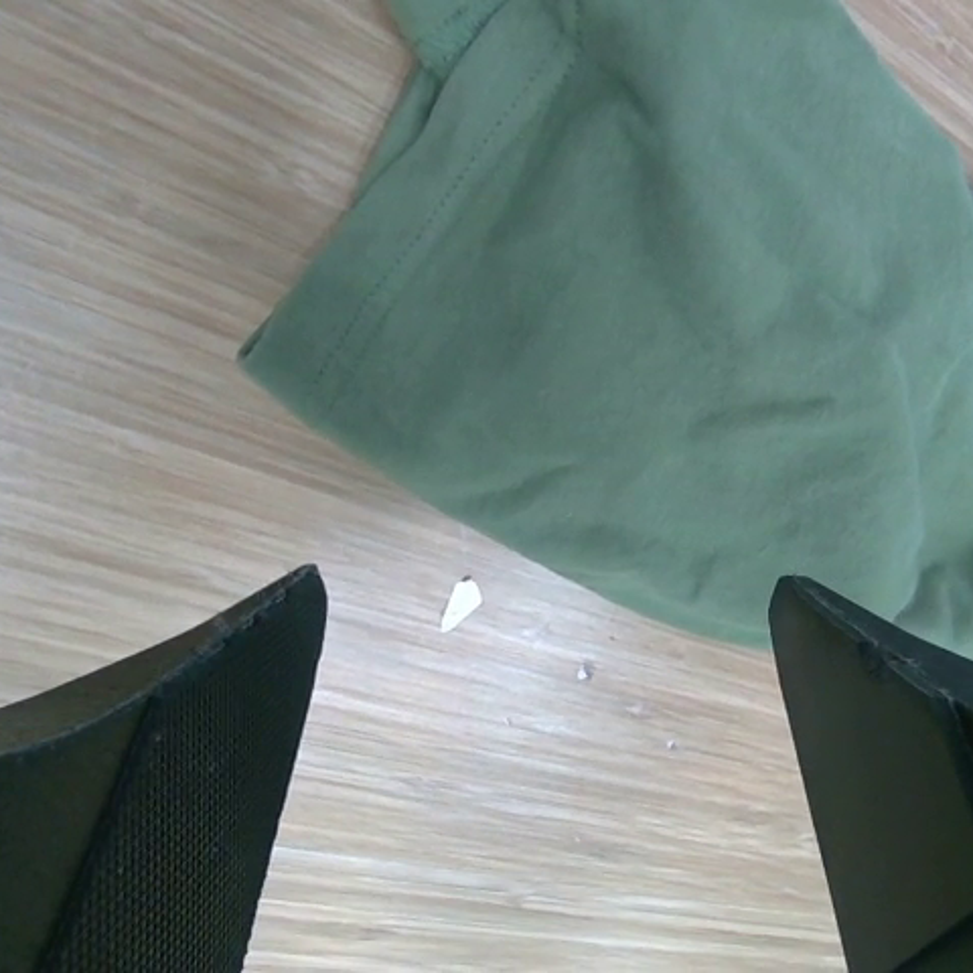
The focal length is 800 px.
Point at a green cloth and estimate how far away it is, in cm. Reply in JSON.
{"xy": [665, 298], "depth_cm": 19.6}
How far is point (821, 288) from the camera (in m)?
0.195
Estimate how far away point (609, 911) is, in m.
0.273
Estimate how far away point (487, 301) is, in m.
0.199
